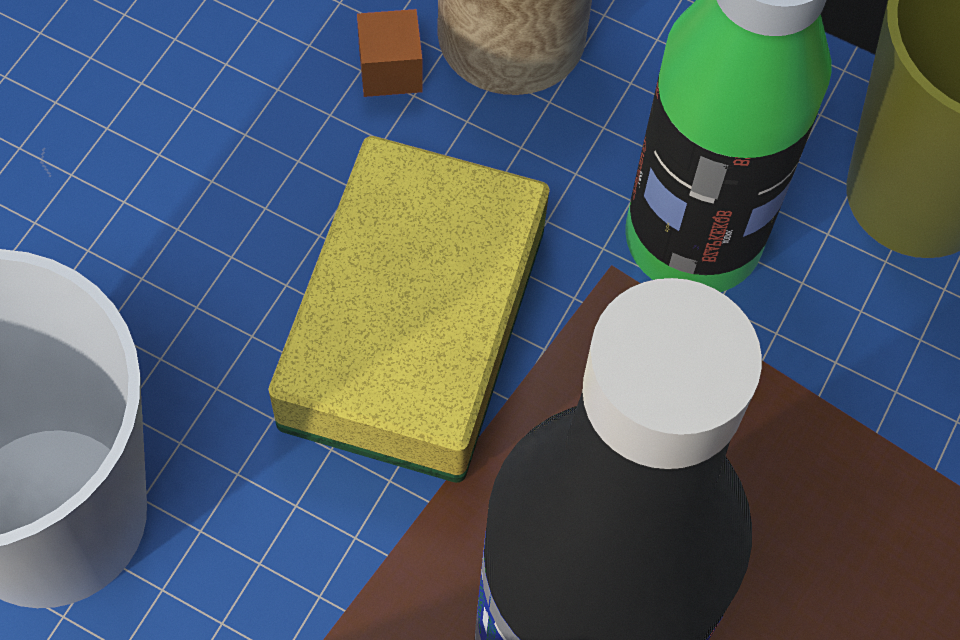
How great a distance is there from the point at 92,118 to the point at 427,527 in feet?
0.621

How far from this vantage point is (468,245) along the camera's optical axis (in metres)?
0.525

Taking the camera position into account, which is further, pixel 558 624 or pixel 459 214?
pixel 459 214

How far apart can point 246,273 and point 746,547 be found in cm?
24.0

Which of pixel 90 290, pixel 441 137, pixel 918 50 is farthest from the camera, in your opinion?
pixel 441 137

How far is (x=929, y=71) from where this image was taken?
21.74 inches

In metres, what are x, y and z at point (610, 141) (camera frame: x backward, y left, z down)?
(-0.580, -0.046, -0.062)

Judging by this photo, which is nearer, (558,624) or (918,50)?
(558,624)

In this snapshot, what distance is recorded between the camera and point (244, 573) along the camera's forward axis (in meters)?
0.510

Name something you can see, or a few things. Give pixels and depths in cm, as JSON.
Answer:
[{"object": "bottle", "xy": [630, 482], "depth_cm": 31.0}, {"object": "sponge", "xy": [410, 309], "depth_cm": 51.5}]

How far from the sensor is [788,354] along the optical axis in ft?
1.794

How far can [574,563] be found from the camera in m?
0.345

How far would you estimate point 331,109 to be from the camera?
582 mm

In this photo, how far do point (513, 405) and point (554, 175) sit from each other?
8.7cm

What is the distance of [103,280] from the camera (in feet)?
1.808

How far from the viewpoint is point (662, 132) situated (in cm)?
48.9

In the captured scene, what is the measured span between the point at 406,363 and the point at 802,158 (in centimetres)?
16.8

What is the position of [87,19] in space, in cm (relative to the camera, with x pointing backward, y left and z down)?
(-59.5, 14.1, -10.8)
